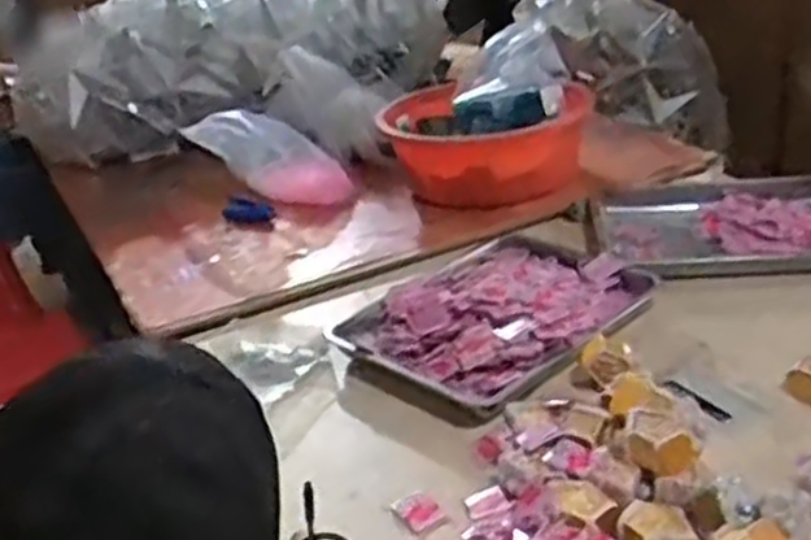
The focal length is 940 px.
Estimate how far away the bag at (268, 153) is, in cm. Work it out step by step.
Edge pixels: (212, 114), (338, 206)
Real size ≈ 31.9 cm
Apparent size = √((338 − 212)² + (206 − 114)²) = 156 px
Distance = focal length × real size / apparent size = 940 × 31.9 / 156 = 192.2 cm
